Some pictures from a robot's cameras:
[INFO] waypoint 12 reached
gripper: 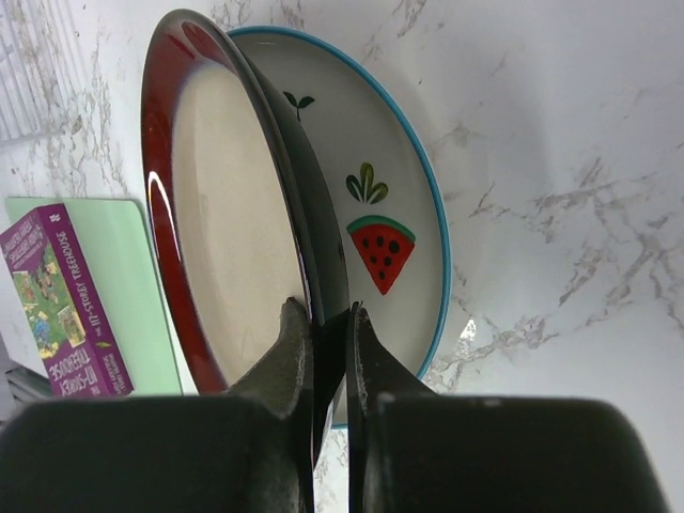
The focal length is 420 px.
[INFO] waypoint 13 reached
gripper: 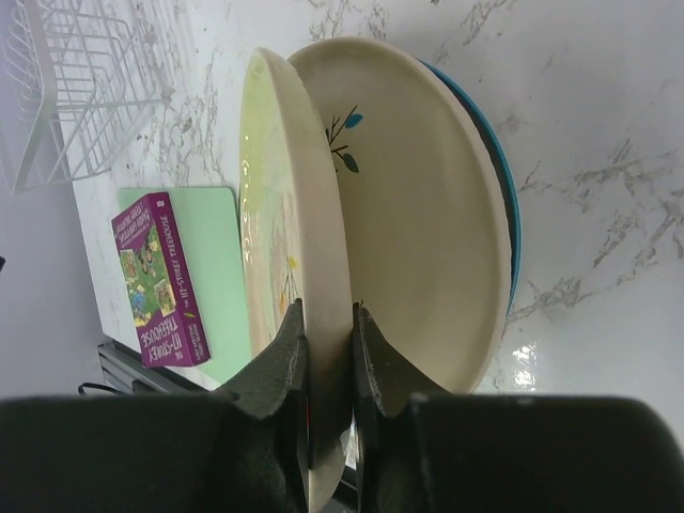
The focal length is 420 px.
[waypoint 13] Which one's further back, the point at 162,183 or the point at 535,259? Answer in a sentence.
The point at 162,183 is more distant.
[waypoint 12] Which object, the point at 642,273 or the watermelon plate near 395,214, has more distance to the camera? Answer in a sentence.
The watermelon plate near 395,214 is deeper.
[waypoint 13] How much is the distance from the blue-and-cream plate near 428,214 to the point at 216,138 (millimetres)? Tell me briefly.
Roughly 263mm in a straight line.
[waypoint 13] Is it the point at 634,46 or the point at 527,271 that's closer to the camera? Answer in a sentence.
The point at 634,46 sits closer.
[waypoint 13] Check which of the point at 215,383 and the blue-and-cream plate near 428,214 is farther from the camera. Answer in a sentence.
The point at 215,383 sits farther back.
